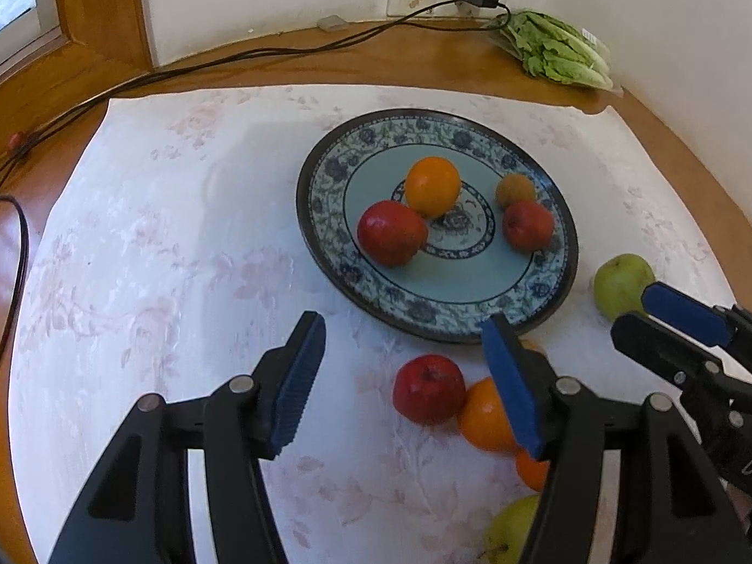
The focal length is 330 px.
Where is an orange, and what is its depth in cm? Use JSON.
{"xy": [432, 187], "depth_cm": 18.1}
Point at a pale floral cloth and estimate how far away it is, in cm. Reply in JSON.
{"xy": [171, 268], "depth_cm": 15.2}
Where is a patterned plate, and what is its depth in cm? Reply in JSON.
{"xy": [465, 275], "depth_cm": 18.3}
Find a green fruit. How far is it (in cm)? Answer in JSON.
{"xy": [620, 280], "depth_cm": 16.8}
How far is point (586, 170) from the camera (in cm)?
27.9
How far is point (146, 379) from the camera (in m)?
0.114
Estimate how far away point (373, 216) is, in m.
0.160
